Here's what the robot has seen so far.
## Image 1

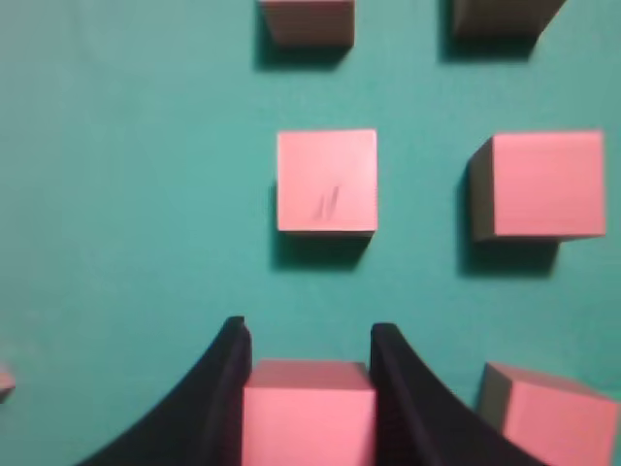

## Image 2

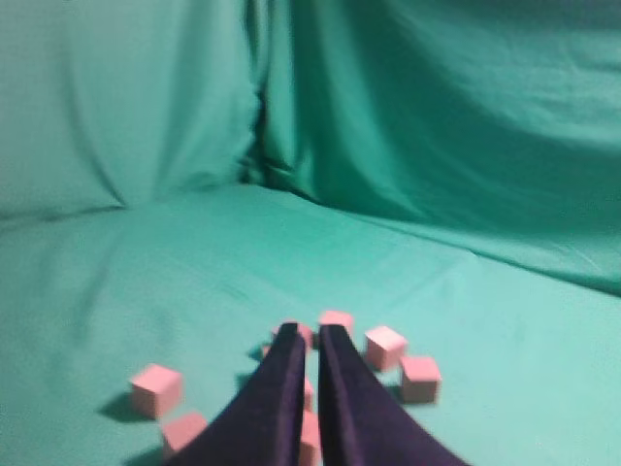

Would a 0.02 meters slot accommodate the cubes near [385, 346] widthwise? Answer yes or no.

No

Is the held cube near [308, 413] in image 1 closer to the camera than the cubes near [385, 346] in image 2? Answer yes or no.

Yes

